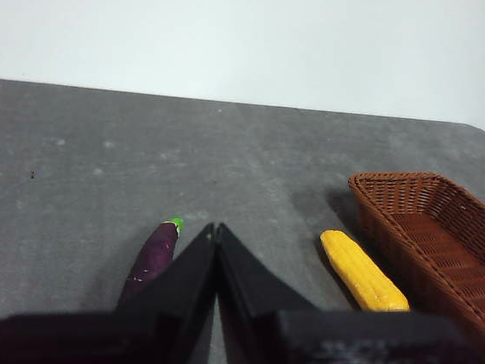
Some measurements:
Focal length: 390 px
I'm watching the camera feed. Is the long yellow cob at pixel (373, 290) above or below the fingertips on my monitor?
Below.
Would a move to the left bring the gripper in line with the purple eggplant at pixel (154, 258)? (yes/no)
Yes.
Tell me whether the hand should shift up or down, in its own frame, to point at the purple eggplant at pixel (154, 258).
Down.
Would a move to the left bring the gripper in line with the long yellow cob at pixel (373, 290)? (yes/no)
No.
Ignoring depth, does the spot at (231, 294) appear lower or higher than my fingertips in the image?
Lower.
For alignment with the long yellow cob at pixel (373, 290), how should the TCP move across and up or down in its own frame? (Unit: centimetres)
Right 15.6 centimetres; down 18.7 centimetres.
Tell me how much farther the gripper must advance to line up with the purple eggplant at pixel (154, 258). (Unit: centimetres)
Roughly 19.4 centimetres.
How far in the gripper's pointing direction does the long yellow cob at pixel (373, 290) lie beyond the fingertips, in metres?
Approx. 0.203 metres.
